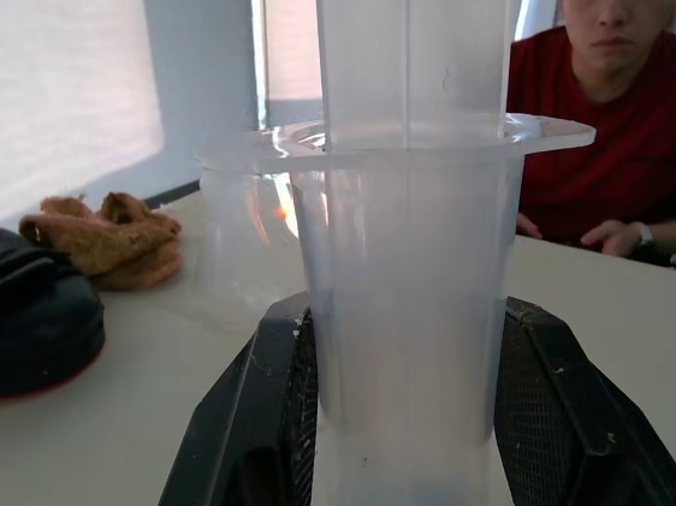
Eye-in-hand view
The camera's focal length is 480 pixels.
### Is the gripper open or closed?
Partly open, around a clear plastic object

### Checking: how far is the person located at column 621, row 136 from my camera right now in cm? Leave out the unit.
87.0

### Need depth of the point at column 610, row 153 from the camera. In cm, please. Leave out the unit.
88.3

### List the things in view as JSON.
["clear plastic container", "black gripper fingers", "brown crumpled cloth-like item", "black rounded object", "white table", "person in a red shirt"]

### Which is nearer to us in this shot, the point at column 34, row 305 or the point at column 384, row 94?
point at column 384, row 94

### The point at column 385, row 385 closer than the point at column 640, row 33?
yep

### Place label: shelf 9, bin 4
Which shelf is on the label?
The label says shelf 9.

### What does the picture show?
A black gripper holds a translucent plastic container over a white table, with a person in a red shirt sitting in the background.

